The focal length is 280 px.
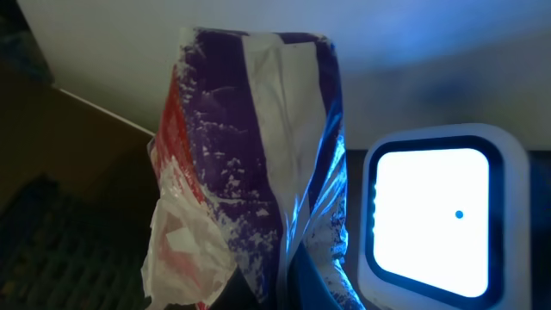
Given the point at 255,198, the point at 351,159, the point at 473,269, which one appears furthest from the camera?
the point at 351,159

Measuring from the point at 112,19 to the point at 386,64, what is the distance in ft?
0.849

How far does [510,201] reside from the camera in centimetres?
12.2

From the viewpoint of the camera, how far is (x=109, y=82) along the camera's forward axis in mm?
462

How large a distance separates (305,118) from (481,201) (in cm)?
10.4

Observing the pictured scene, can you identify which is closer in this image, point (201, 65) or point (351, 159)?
point (201, 65)

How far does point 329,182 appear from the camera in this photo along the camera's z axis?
8.9 cm

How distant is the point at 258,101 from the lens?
0.083 meters

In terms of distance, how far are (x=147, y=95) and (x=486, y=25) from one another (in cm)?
44.3

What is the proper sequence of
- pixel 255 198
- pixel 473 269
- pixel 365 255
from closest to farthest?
pixel 255 198 < pixel 473 269 < pixel 365 255

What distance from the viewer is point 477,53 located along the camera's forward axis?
160 millimetres

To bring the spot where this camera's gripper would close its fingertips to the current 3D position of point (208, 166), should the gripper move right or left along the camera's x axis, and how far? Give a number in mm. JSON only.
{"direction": "left", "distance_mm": 17}

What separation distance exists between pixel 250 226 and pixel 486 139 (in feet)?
0.402

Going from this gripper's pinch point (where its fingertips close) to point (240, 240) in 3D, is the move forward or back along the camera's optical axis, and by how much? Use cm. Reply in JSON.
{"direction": "back", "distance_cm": 2.0}

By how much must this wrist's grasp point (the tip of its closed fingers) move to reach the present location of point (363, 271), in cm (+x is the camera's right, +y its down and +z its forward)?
(5.7, 3.9, 8.0)

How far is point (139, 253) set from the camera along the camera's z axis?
0.463 m

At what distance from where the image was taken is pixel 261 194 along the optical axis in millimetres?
78

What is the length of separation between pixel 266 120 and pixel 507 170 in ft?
0.378

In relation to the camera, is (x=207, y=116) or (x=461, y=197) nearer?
(x=207, y=116)

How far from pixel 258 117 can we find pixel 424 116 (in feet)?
0.652

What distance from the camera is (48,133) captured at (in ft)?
2.021

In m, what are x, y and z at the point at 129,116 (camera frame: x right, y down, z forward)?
(-0.336, -0.088, 0.651)

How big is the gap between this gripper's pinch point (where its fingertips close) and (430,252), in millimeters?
98

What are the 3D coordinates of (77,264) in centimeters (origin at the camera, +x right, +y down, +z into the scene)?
(-28.4, 16.0, 40.0)

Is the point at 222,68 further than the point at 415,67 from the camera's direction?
No

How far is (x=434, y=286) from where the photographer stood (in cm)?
13.9

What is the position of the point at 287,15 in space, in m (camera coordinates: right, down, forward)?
(0.010, -0.091, 0.183)
